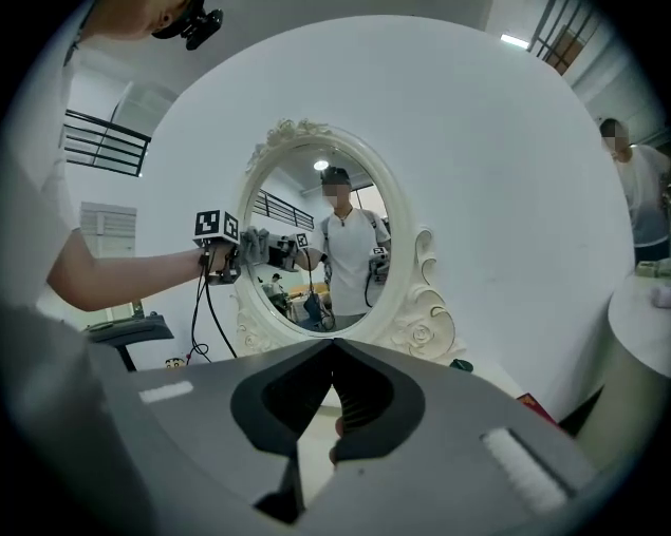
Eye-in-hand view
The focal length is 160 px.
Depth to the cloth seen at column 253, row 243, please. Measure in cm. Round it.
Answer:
I'd say 44 cm.
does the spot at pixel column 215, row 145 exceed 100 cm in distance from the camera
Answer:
No
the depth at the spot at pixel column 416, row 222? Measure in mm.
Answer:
Roughly 325 mm from the viewpoint.
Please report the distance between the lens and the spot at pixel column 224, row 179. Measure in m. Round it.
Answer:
Approximately 0.47 m.
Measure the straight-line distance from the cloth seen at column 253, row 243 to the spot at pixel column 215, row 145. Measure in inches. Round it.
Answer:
The distance is about 22 in.
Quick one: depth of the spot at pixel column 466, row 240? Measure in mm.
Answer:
Estimated at 300 mm.
